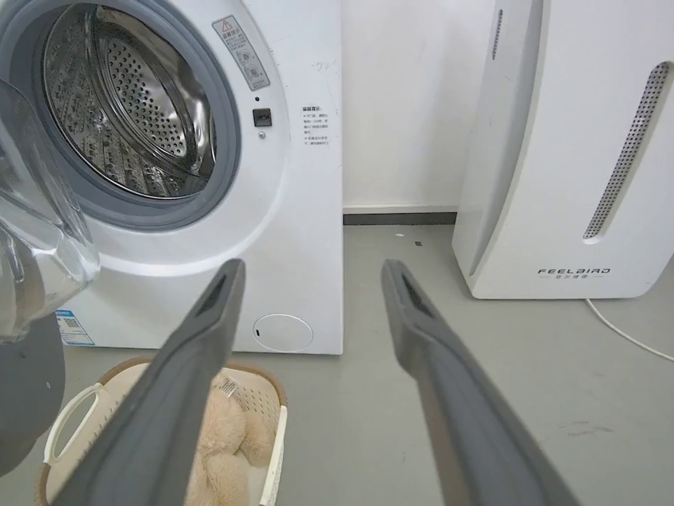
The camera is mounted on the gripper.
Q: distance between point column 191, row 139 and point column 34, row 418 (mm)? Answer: Approx. 724 millimeters
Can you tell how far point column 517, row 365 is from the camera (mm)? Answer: Approx. 688 millimeters
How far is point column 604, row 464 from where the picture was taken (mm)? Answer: Approx. 544 millimeters
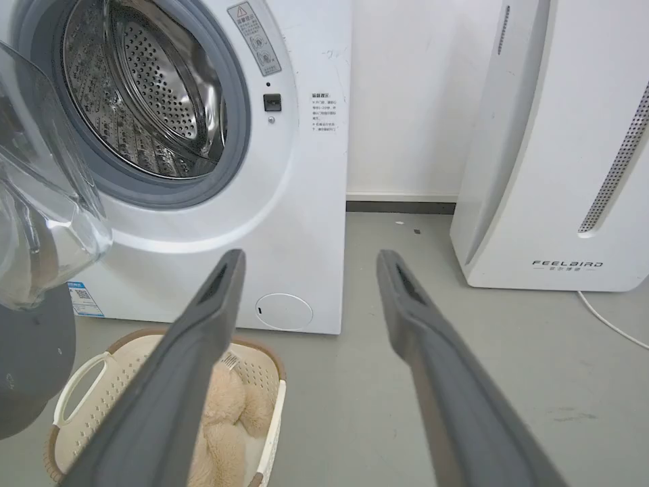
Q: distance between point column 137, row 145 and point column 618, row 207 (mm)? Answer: Approx. 1000 millimeters
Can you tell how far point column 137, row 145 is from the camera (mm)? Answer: Approx. 755 millimeters
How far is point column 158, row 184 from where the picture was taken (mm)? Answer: Approx. 537 millimeters
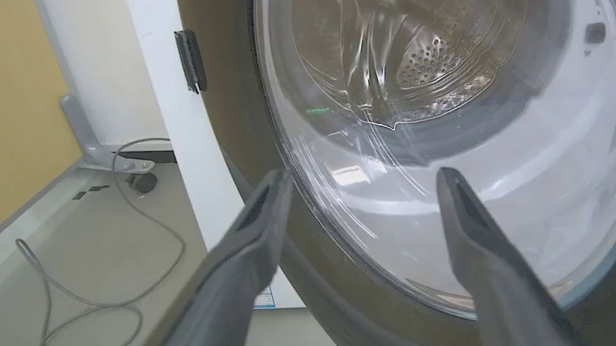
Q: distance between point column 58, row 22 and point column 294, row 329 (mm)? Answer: Approx. 918 millimeters
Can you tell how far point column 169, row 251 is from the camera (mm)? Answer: Approx. 865 millimeters
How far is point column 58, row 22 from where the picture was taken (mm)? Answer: Approx. 967 millimeters
